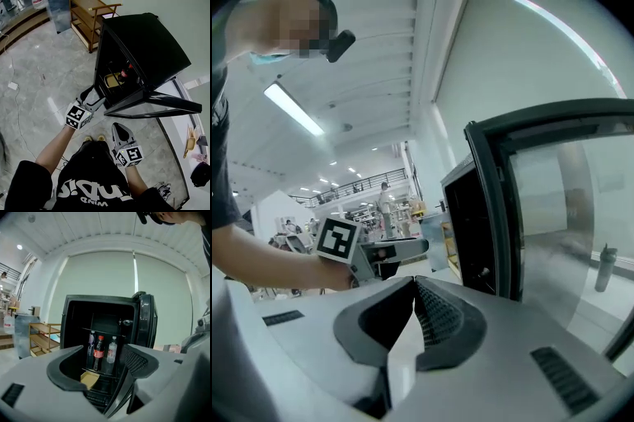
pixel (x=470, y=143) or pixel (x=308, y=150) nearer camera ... pixel (x=470, y=143)
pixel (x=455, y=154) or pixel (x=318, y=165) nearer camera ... pixel (x=455, y=154)
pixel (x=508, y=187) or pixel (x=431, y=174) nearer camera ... pixel (x=508, y=187)
